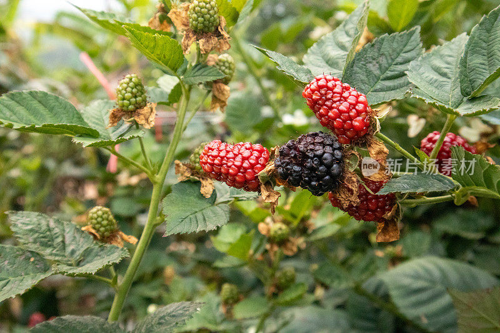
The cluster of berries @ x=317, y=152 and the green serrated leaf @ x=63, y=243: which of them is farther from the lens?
the green serrated leaf
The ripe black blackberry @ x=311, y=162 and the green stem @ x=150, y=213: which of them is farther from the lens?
the green stem
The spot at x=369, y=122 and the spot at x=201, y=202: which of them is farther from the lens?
the spot at x=201, y=202
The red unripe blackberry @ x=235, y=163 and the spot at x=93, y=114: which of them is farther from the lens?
the spot at x=93, y=114
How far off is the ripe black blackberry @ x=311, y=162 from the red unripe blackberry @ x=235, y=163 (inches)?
1.2 inches
